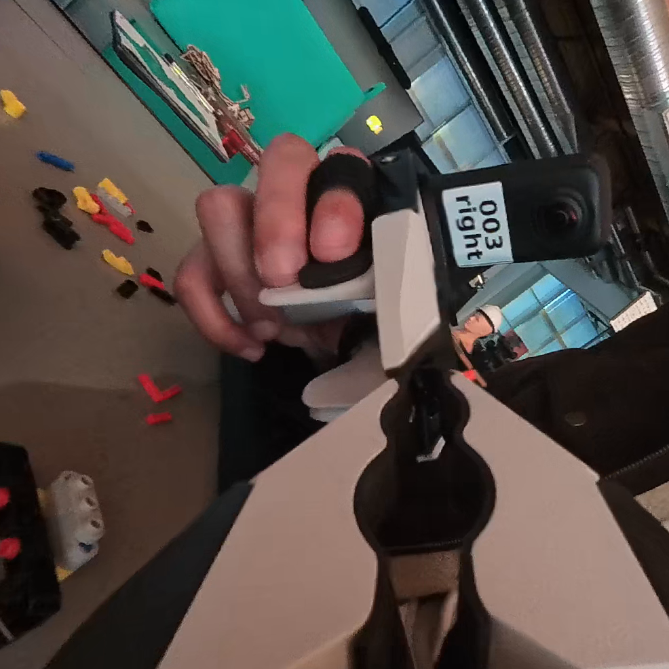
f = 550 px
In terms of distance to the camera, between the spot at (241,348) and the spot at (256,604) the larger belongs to the spot at (241,348).
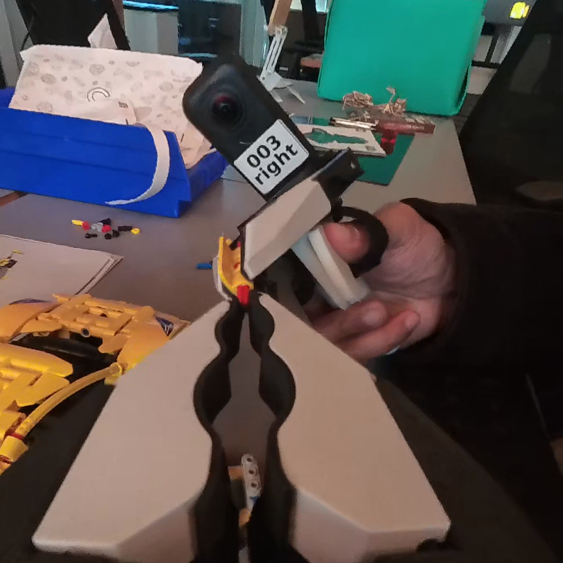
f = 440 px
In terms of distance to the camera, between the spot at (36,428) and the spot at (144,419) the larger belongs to the spot at (36,428).
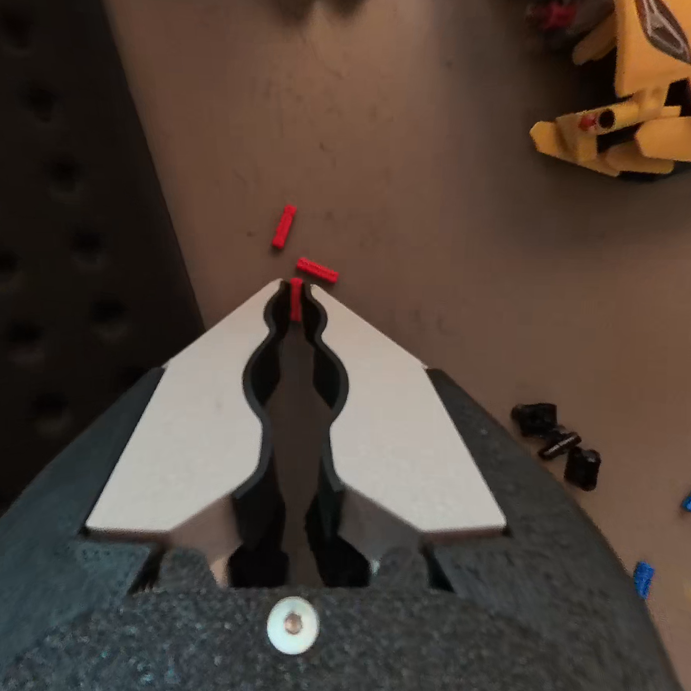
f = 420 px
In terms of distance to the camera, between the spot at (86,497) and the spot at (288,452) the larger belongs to the spot at (288,452).
